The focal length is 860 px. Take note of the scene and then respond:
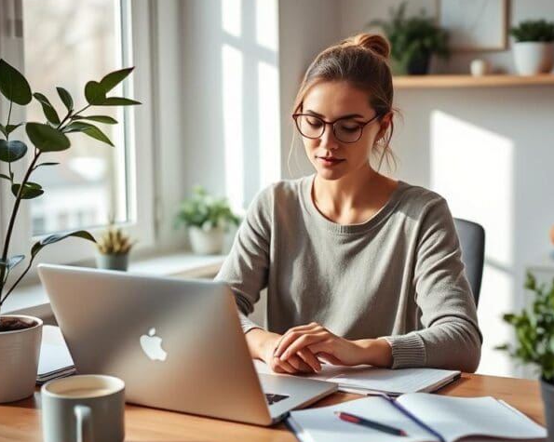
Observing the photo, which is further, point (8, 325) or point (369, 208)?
point (369, 208)

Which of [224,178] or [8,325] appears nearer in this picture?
[8,325]

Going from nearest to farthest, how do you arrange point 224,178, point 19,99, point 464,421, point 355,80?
point 464,421
point 19,99
point 355,80
point 224,178

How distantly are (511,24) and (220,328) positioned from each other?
93.2 inches

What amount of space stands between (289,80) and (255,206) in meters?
1.22

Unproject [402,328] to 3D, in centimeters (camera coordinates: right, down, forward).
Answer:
(26, 22, 176)

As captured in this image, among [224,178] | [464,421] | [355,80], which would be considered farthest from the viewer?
[224,178]

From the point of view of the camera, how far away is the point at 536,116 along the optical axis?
10.3 feet

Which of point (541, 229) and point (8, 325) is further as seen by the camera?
point (541, 229)

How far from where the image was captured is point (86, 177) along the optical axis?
9.54 feet

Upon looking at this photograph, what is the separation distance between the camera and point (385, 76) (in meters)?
1.81

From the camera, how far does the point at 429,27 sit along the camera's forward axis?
3.19 meters

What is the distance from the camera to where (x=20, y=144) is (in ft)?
4.49

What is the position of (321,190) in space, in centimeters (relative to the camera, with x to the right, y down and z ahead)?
(10, -7, 188)

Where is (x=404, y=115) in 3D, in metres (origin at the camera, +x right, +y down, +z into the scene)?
(0.50, -0.41, 3.35)

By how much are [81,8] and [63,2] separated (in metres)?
0.08

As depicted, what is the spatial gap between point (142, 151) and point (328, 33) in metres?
0.89

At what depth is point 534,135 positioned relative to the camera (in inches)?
124

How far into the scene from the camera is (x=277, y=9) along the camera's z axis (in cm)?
291

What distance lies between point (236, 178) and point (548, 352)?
2137 mm

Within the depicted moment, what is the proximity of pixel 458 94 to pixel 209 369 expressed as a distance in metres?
2.31

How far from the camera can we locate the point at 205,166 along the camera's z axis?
309 cm

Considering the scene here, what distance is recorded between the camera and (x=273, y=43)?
293 cm
